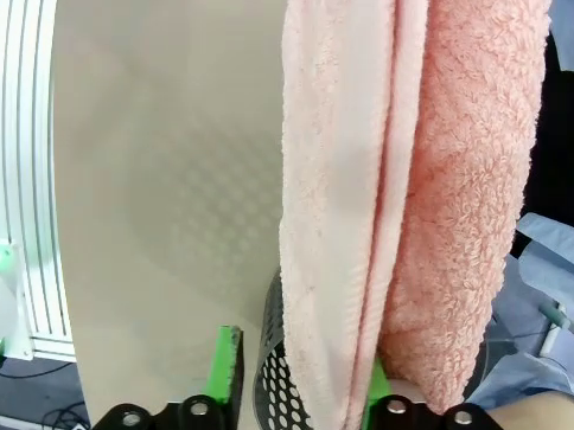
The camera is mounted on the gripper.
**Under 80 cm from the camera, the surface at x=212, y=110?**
yes

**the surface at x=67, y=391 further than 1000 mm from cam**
yes

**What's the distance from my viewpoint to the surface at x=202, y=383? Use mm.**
591 mm

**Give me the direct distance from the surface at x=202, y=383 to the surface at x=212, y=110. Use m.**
0.386 m

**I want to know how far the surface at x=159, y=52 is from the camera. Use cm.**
45.8 cm

